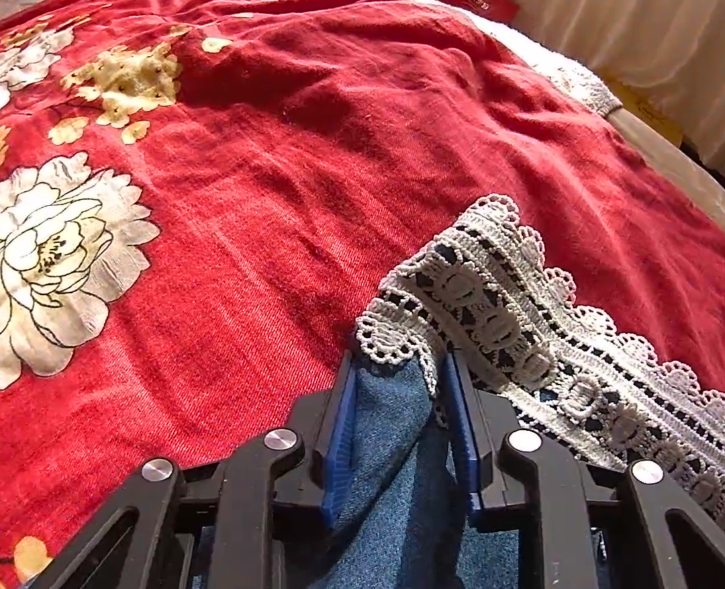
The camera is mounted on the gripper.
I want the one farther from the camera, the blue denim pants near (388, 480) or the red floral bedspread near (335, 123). The red floral bedspread
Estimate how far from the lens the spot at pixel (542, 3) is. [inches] Around 40.2 in
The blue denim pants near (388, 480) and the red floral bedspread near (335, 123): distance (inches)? Around 5.5 in
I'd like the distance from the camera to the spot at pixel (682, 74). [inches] Around 32.9 in
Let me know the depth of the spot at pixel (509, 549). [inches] Around 3.5 in
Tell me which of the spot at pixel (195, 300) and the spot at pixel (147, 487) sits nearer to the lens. The spot at pixel (147, 487)
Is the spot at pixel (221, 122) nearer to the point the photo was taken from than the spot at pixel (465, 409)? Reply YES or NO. NO
